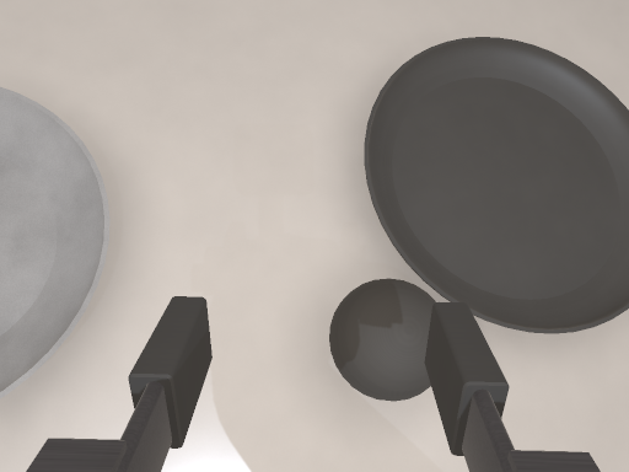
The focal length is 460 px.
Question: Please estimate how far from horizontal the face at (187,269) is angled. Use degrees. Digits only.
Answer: 0

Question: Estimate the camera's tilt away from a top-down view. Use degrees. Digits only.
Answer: 20

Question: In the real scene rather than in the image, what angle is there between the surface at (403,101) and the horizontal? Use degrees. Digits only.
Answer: 25

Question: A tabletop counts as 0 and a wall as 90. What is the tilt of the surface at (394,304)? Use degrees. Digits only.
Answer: 26

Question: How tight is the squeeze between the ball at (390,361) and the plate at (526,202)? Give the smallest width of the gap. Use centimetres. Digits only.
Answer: 1.4

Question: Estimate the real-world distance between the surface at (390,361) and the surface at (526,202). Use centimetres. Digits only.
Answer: 18.1

